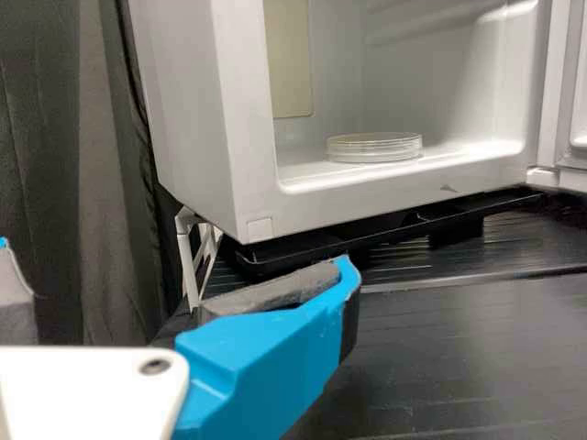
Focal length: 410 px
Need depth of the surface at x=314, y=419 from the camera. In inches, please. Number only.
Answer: 6.9
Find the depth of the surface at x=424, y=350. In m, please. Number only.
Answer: 0.217
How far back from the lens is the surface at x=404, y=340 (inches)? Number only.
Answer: 8.9
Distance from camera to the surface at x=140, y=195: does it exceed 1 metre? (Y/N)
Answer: N
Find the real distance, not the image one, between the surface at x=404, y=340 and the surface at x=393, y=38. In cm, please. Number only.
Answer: 43.3
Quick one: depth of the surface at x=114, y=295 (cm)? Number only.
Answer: 81.3
